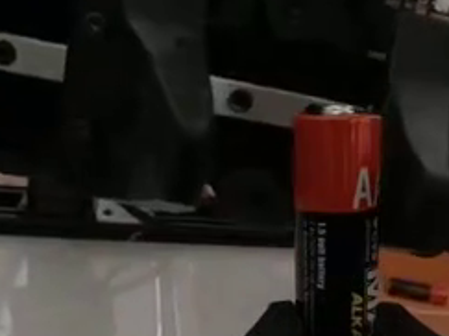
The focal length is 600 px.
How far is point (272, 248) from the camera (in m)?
0.56
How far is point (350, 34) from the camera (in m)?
0.17
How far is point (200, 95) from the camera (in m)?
0.10
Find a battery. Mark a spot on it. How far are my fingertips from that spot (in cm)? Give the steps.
Where the fingertips would meet: at (330, 329), depth ≈ 10.9 cm
Battery: at (335, 242), depth ≈ 9.5 cm
Forward = object depth - fingertip depth = 9.5 - 10.9 = -1.4 cm
Right of the fingertips ≈ -0.1 cm
Down from the fingertips ≈ -1.6 cm
Straight-line distance = sqrt(forward^2 + right^2 + down^2) = sqrt((-1.4)^2 + (-0.1)^2 + (-1.6)^2) = 2.1 cm
